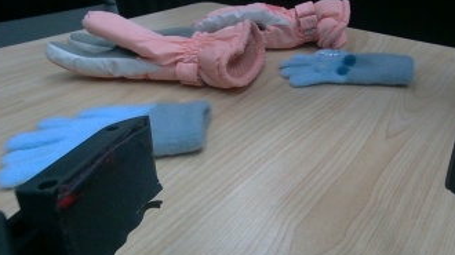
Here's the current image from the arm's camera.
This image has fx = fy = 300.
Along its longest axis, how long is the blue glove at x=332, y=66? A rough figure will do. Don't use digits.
Thirteen centimetres.
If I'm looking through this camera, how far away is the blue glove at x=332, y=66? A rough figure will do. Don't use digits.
Thirty centimetres.
